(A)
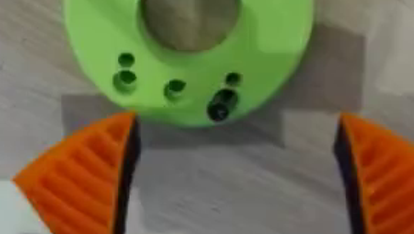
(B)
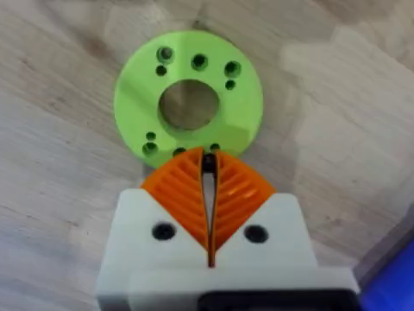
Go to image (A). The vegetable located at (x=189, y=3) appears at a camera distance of 0.204 metres.
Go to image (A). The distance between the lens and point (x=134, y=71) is 0.194 metres.
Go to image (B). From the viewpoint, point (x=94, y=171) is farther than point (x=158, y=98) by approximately 0.038 metres.
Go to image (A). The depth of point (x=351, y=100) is 0.224 metres.
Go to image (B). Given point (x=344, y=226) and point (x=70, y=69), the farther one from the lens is point (x=344, y=226).
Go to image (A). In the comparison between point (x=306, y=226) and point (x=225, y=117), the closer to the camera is point (x=225, y=117).
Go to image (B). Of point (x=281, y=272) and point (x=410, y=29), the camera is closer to point (x=281, y=272).
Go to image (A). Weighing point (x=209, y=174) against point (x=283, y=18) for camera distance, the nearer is point (x=283, y=18).
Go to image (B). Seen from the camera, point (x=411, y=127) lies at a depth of 0.226 metres.
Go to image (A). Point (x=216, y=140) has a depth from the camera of 0.230 metres.
